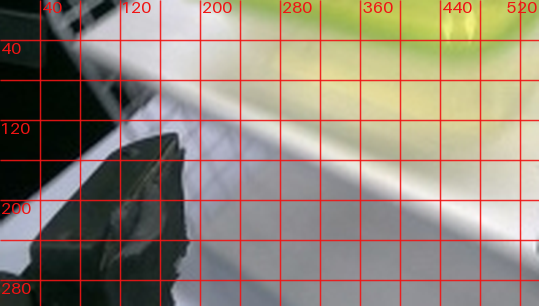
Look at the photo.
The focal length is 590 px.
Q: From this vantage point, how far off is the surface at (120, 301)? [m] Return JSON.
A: {"result_m": 0.077}
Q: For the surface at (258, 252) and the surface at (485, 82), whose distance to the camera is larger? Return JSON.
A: {"result": "surface at (258, 252)"}
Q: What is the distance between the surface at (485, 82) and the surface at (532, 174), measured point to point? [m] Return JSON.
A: {"result_m": 0.037}
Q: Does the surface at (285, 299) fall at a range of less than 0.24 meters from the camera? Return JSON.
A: {"result": false}
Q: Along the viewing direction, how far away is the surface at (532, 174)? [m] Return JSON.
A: {"result_m": 0.191}
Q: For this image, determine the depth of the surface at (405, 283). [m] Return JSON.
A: {"result_m": 0.386}
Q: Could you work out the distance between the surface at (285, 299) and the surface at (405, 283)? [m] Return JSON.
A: {"result_m": 0.084}
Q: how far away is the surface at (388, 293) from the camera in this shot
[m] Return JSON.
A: {"result_m": 0.385}
